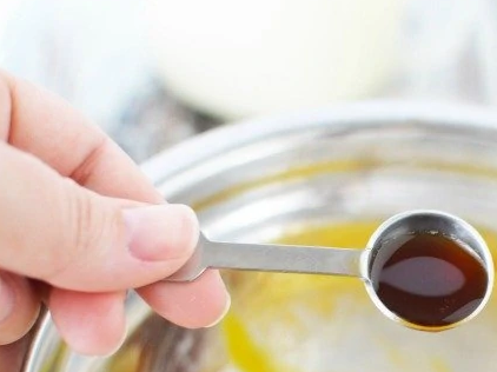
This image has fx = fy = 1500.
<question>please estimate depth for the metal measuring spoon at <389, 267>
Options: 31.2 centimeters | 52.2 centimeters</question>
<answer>31.2 centimeters</answer>
